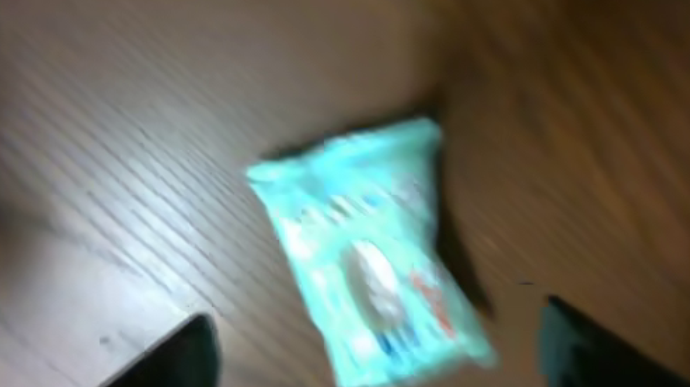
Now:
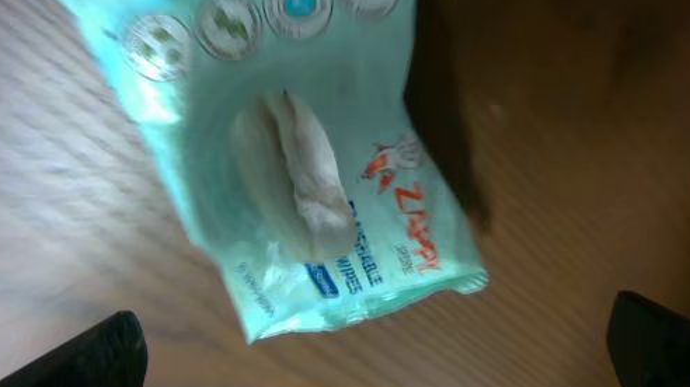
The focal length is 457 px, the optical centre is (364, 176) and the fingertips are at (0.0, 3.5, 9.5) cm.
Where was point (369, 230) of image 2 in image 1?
[411, 314]
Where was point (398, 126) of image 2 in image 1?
[423, 255]
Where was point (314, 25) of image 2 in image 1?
[379, 208]
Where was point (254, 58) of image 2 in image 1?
[349, 223]
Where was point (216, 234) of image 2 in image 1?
[326, 315]
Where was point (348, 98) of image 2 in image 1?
[395, 241]
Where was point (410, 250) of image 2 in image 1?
[434, 325]
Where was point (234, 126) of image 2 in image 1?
[338, 258]
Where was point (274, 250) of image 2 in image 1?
[358, 327]
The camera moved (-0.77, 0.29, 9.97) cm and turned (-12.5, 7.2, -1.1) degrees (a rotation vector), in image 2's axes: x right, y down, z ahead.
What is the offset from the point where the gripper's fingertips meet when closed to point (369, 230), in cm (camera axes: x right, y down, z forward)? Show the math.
In image 1: (411, 314)
Lens distortion: small, but there's too little parallax to triangulate reliably
Depth by eye ≈ 11.6 cm
Right of the camera = (x - centre x) * depth / focal length = (369 - 364) * 11.6 / 457 = 0.1 cm
Down from the camera = (y - centre y) * depth / focal length = (230 - 176) * 11.6 / 457 = 1.4 cm
From the fingertips = (right, down, depth) - fingertips = (0.1, 1.4, 11.6) - (0.0, 3.5, 9.5) = (0.1, -2.1, 2.1) cm
Would closing now pinch that exact spot? no
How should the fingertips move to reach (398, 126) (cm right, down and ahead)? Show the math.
In image 1: (423, 255)
Lens distortion: small
Without the rotation = (423, 255) rotated by (12.5, -7.2, 1.1) degrees = (364, 155)
Shift in x = 364 - 398 = -34 px
Pixels from centre = 364 - 364 = 0 px
Depth = (focal length * move right - pixels from centre * move ahead) / shift = (457 * (-0.77) - 0 * 9.97) / (-34) = (-351.89 - 0) / (-34) = -351.89 / (-34) = 10.3 cm
Right of the camera = (x - centre x) * depth / focal length = (398 - 364) * 10.3 / 457 = 0.8 cm
Down from the camera = (y - centre y) * depth / focal length = (126 - 176) * 10.3 / 457 = -1.1 cm
From the fingertips = (right, down, depth) - fingertips = (0.8, -1.1, 10.3) - (0.0, 3.5, 9.5) = (0.8, -4.6, 0.8) cm
Would closing now pinch that exact spot? no
